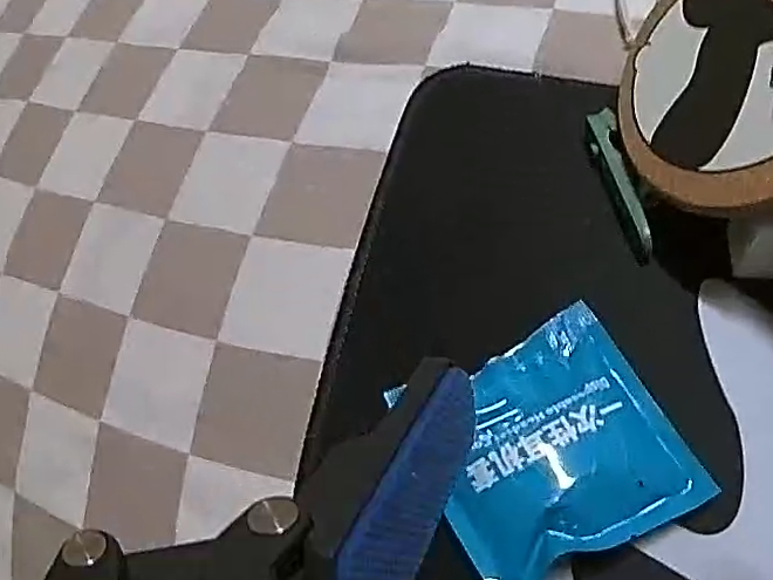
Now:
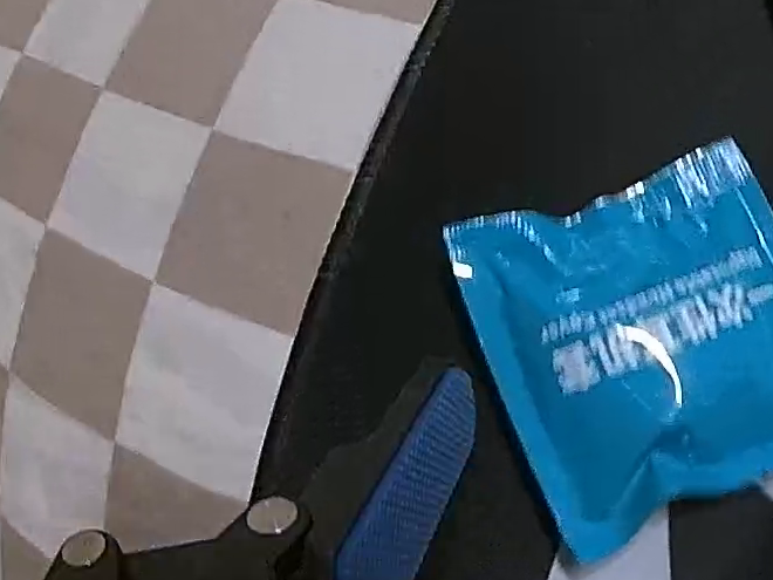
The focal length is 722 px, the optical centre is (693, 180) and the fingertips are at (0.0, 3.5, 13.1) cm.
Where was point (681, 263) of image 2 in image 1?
[551, 395]
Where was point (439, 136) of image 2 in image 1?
[378, 328]
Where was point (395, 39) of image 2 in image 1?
[338, 262]
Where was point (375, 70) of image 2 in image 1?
[326, 288]
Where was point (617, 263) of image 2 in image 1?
[506, 401]
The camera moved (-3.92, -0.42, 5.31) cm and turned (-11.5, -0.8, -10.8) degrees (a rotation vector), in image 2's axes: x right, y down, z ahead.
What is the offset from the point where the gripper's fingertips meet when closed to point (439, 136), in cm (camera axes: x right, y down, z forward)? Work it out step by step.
Match in image 1: (378, 328)
Lens distortion: too large to triangulate
Depth: about 14.7 cm
Right of the camera: about -5.4 cm
Down from the camera: about -0.9 cm
Offset = (right, down, depth) - fingertips = (-5.4, -0.9, 14.7) - (0.0, 3.5, 13.1) = (-5.4, -4.4, 1.6) cm
Between the fingers? no
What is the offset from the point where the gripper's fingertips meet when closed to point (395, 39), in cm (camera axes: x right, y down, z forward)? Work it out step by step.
Match in image 1: (338, 262)
Lens distortion: too large to triangulate
Depth: about 15.4 cm
Right of the camera: about -6.9 cm
Down from the camera: about -3.3 cm
Offset = (right, down, depth) - fingertips = (-6.9, -3.3, 15.4) - (0.0, 3.5, 13.1) = (-6.9, -6.8, 2.3) cm
Between the fingers? no
